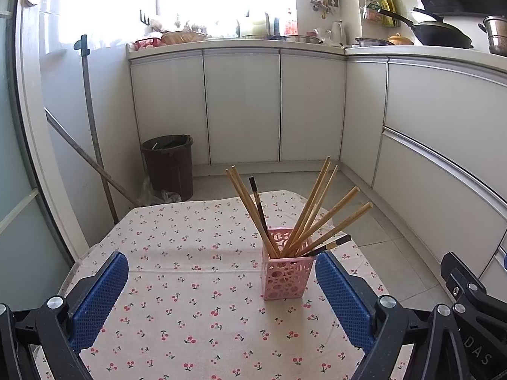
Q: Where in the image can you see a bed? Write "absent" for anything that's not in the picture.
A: absent
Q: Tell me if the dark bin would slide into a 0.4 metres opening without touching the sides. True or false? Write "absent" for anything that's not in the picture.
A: true
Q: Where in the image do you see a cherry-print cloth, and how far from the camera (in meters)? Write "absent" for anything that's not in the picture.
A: (x=193, y=298), 0.362 metres
